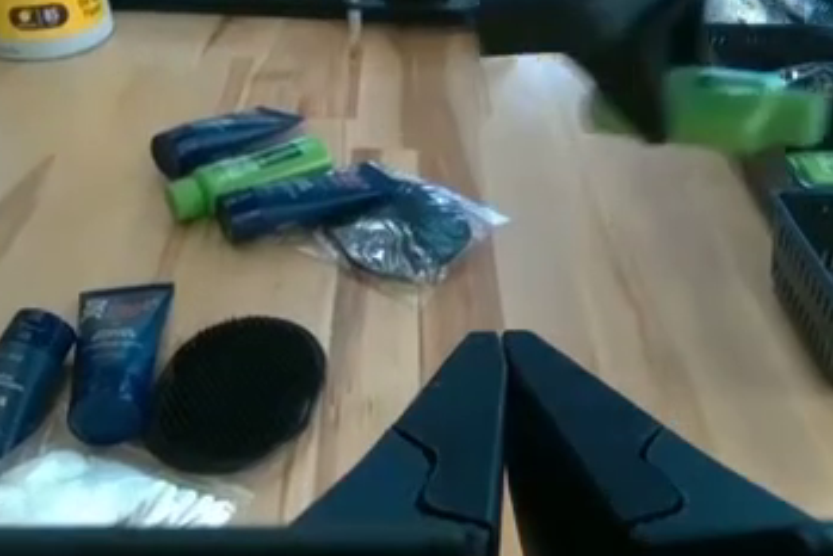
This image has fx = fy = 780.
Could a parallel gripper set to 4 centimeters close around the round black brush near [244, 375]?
no
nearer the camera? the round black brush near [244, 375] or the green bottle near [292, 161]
The nearer one is the round black brush.
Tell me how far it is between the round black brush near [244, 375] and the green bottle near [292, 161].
15.6 centimeters or so.
